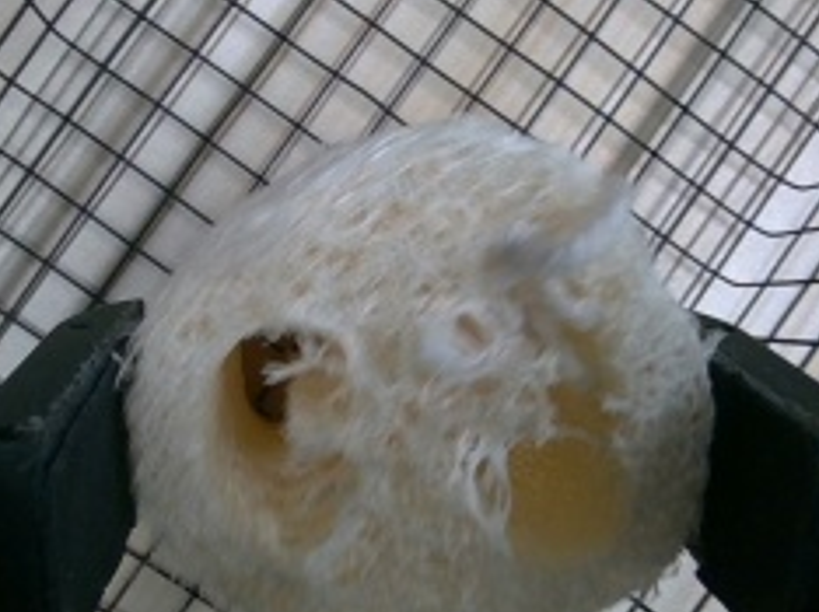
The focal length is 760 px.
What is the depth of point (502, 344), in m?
0.07
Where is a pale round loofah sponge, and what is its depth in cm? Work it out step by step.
Position in the image: (421, 403)
Edge pixels: (158, 533), (659, 283)
Size in the image = √((659 - 158)² + (533 - 283)²) = 560 px
Physical size ≈ 5.9 cm
Depth = focal length × physical size / size in the image = 760 × 5.9 / 560 = 8.0 cm
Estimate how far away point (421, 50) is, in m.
0.16
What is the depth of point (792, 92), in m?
0.17
